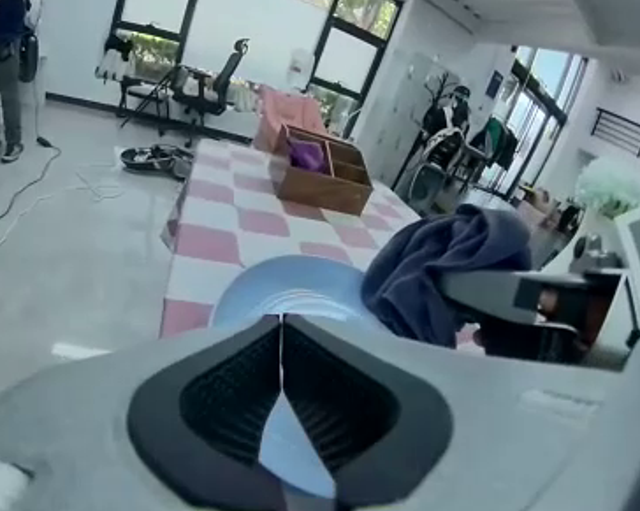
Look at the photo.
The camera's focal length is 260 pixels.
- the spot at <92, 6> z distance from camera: 1361 millimeters
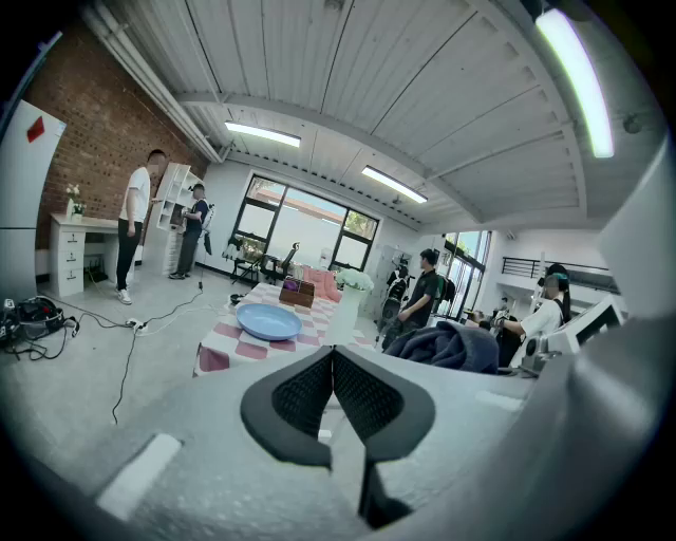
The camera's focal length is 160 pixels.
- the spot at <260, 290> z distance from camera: 906 millimeters
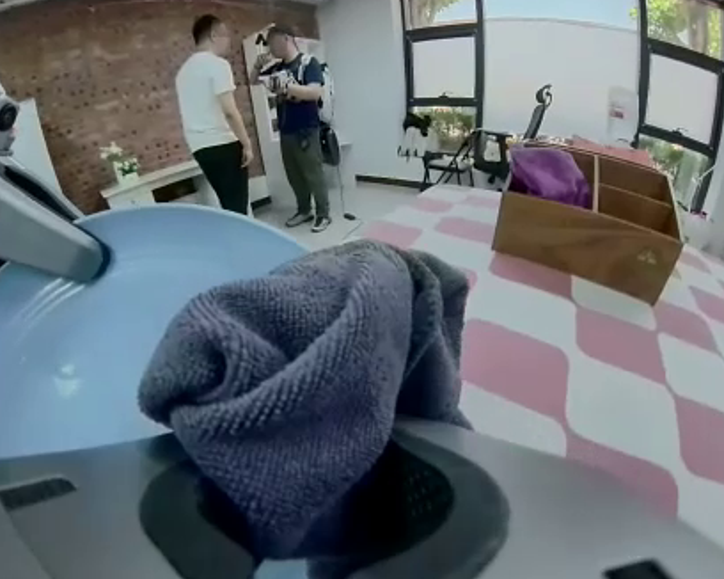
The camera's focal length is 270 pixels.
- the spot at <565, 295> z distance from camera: 226 millimeters
